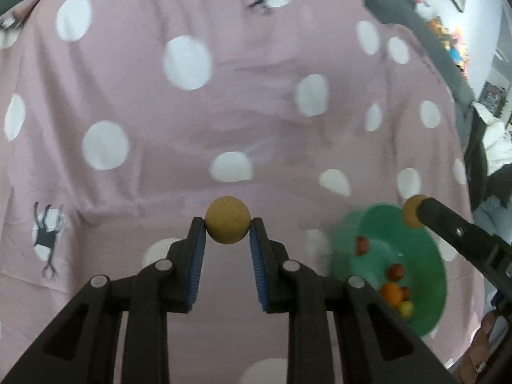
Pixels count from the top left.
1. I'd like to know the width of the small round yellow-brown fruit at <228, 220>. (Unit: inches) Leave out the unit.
1.0
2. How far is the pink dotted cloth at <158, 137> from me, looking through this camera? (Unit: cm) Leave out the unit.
30.4
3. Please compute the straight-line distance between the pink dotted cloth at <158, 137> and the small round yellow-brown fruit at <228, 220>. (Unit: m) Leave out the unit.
0.230
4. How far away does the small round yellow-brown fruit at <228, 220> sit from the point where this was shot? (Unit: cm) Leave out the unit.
11.2
